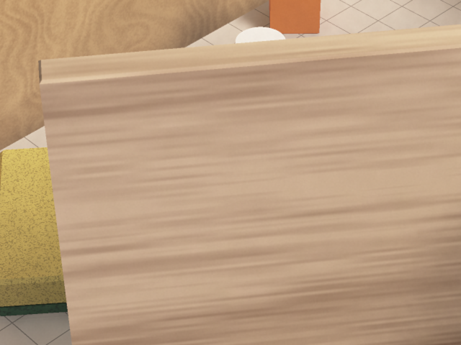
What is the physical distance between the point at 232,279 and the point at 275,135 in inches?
2.96

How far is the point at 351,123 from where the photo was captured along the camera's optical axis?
0.51 metres

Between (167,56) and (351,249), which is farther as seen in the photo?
(351,249)

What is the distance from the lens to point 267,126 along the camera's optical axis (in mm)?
502

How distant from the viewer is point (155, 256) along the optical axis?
537 millimetres

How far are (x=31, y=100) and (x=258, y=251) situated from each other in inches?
13.84

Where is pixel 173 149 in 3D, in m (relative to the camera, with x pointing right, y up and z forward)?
(-0.021, 0.009, 0.503)

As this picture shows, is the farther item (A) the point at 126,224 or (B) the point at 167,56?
(A) the point at 126,224

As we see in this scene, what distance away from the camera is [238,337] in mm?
575

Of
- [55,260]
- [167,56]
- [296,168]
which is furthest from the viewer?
[55,260]

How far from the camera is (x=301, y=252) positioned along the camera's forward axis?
54.7 centimetres

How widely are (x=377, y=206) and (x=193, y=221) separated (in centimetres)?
7.3

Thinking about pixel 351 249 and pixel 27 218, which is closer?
pixel 351 249

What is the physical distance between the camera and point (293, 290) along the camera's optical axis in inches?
22.07

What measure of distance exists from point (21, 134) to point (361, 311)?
14.06 inches

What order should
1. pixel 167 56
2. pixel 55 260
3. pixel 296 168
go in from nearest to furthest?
pixel 167 56 → pixel 296 168 → pixel 55 260

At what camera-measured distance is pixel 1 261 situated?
2.204ft

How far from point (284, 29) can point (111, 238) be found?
14.03 inches

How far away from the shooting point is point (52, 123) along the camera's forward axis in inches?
19.20

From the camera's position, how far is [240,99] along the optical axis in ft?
1.61

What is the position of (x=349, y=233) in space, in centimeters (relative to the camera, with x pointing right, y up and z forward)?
(4.7, -2.5, 54.4)

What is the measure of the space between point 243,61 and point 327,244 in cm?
9.9

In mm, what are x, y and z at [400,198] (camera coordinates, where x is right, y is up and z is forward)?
(67, -10, 535)
